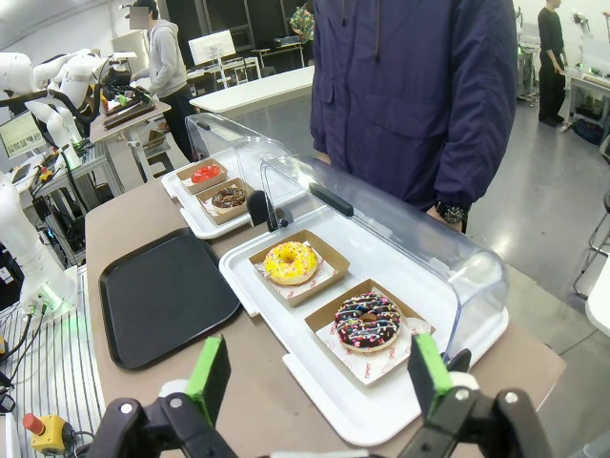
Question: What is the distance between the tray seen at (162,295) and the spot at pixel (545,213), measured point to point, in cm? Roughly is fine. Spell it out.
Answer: Two hundred twenty-seven centimetres.

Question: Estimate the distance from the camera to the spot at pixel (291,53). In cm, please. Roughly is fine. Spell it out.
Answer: Four hundred ninety-three centimetres.

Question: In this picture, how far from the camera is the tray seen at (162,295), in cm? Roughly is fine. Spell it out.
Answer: Sixty-two centimetres.

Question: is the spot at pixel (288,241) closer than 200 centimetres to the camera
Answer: Yep.

